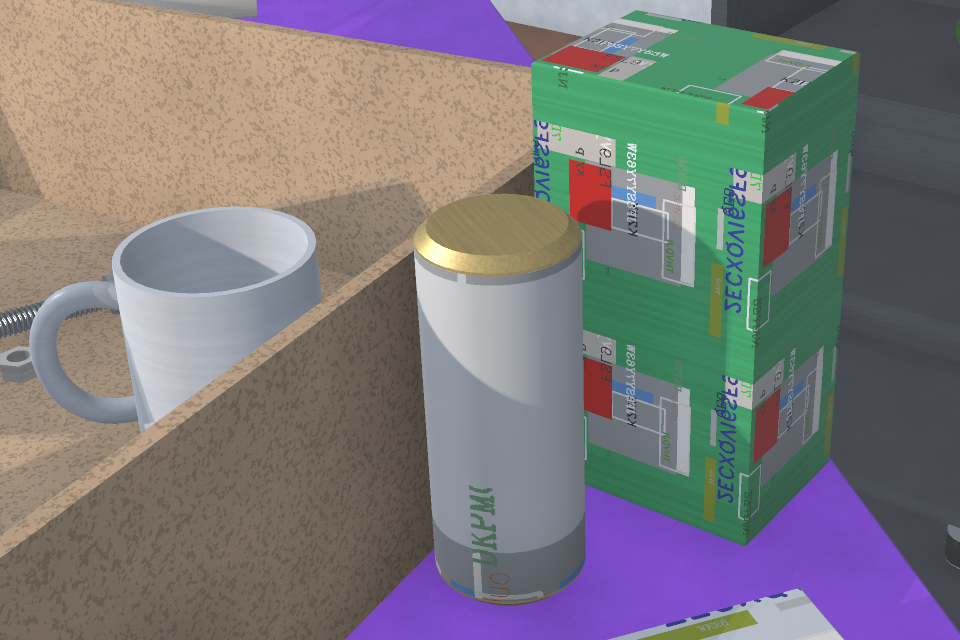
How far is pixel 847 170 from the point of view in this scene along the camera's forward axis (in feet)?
1.813

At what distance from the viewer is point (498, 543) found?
0.530 m

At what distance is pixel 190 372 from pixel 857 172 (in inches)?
55.19

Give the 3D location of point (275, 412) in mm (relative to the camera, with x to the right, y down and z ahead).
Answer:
(-60, 27, 471)

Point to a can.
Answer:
(503,394)

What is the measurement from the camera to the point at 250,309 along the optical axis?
1.867ft

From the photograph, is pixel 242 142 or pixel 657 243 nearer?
pixel 657 243

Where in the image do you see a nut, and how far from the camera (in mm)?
[17, 365], 684 mm

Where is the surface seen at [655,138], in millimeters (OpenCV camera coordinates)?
(57, -59, 520)

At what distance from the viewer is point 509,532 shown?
0.528m

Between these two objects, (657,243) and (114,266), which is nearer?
(657,243)

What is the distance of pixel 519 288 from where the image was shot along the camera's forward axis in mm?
485

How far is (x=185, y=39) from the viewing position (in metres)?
0.751

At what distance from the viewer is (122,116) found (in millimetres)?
796

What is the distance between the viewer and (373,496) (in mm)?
532

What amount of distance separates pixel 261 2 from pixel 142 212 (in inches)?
14.81

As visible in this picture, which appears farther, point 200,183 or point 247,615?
point 200,183

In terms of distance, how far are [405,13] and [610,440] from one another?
1.955 feet

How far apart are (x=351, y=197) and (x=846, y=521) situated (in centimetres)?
28.1
